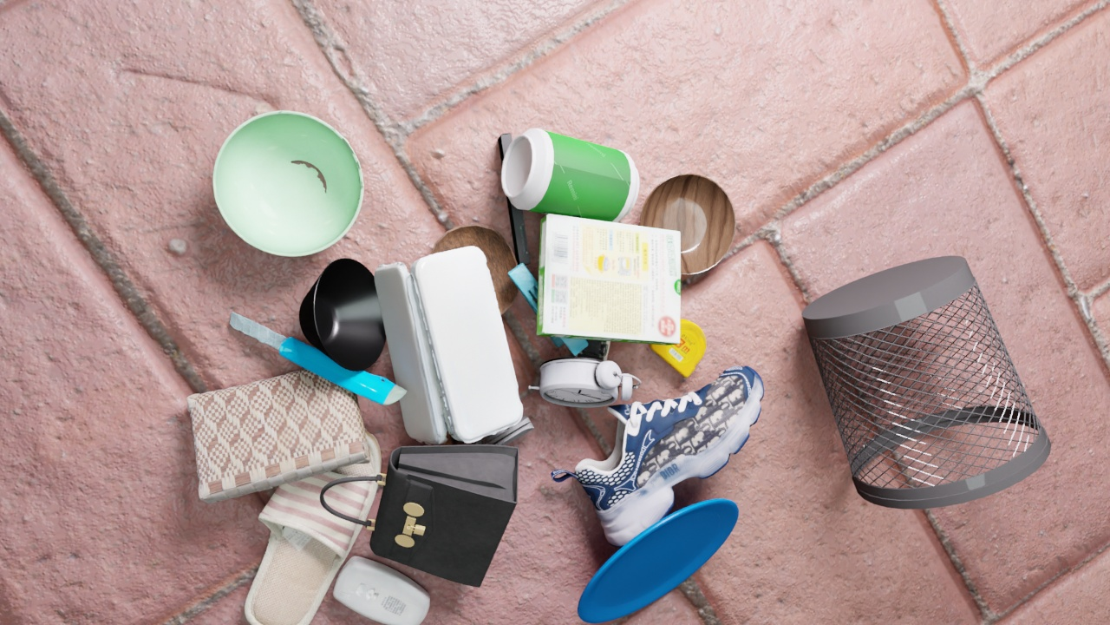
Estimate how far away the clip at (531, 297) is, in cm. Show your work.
Opposite edges: (511, 269), (580, 353)
Real span ≈ 12.6 cm
Span in pixels = √((580 - 511)² + (353 - 269)²) = 109 px
Focal length ≈ 800 px
Distance = focal length × real span / span in pixels = 800 × 12.6 / 109 = 92.5 cm
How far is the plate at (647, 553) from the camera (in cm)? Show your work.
Opposite edges: (579, 617), (735, 503)
Real span ≈ 22.7 cm
Span in pixels = √((735 - 579)² + (617 - 503)²) = 193 px
Distance = focal length × real span / span in pixels = 800 × 22.7 / 193 = 94.1 cm
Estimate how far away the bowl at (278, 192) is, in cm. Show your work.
Opposite edges: (212, 186), (364, 186)
Real span ≈ 16.4 cm
Span in pixels = 364 - 212 = 152 px
Distance = focal length × real span / span in pixels = 800 × 16.4 / 152 = 86.3 cm
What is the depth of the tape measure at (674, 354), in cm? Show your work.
Opposite edges: (651, 344), (689, 376)
Real span ≈ 6.0 cm
Span in pixels = √((689 - 651)² + (376 - 344)²) = 50 px
Distance = focal length × real span / span in pixels = 800 × 6.0 / 50 = 96.0 cm
